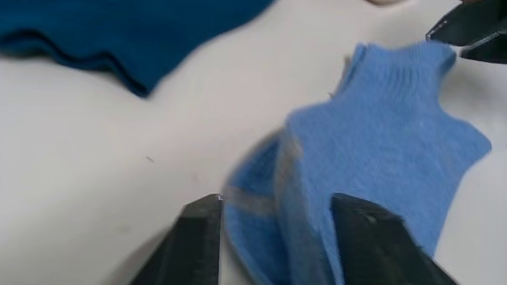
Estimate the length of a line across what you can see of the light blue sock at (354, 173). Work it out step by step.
True span: about 7.5 cm
Edge pixels: (286, 122), (438, 236)
Span in the image = sqrt((438 - 286)^2 + (236 - 122)^2) = 190 px
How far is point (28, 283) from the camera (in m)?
0.089
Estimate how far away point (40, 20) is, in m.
0.138
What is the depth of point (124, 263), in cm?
10.2
